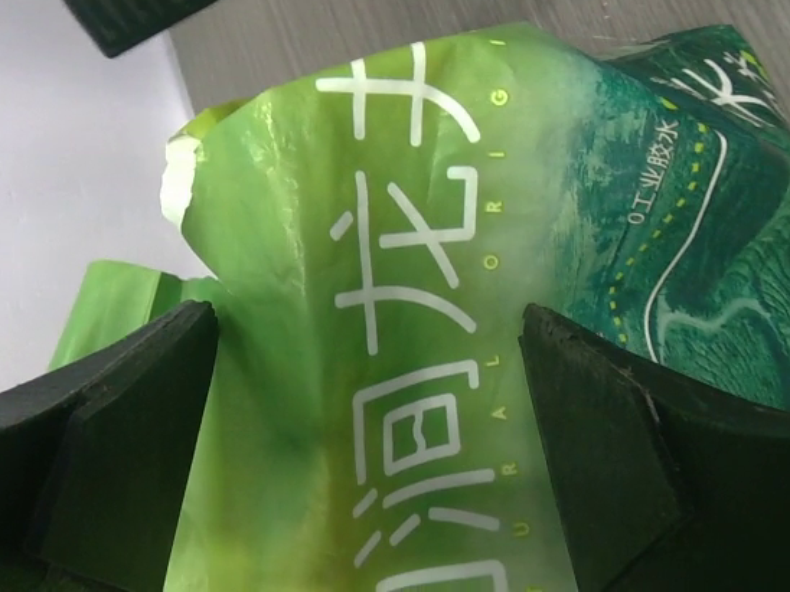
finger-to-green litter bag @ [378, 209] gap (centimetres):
4
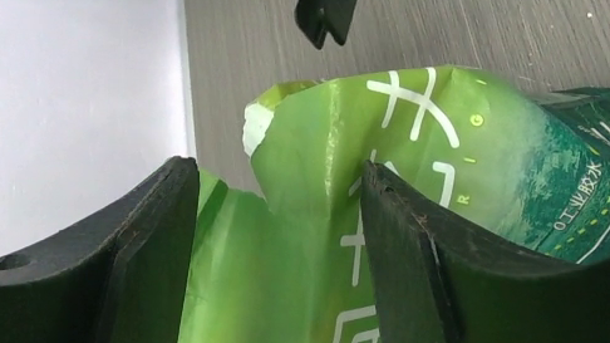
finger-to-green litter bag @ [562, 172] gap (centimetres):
10
